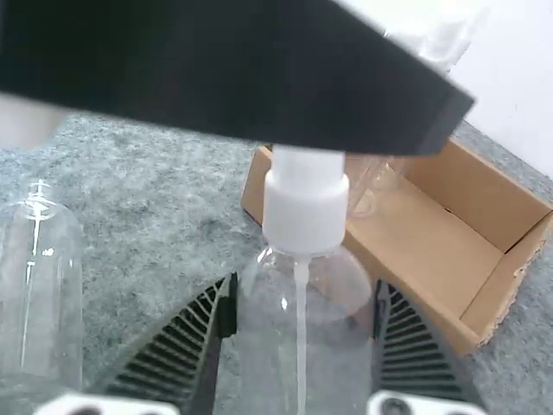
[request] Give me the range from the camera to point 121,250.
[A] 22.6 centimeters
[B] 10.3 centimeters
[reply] A
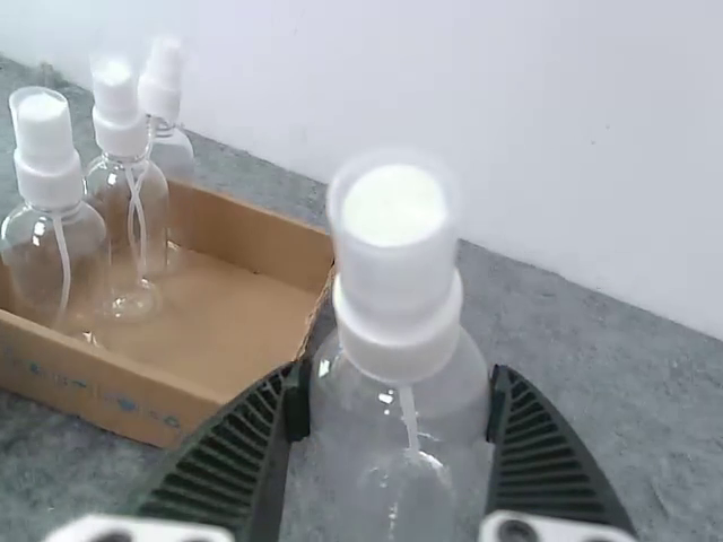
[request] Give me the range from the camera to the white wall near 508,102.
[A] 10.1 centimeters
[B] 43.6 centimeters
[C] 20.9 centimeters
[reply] B
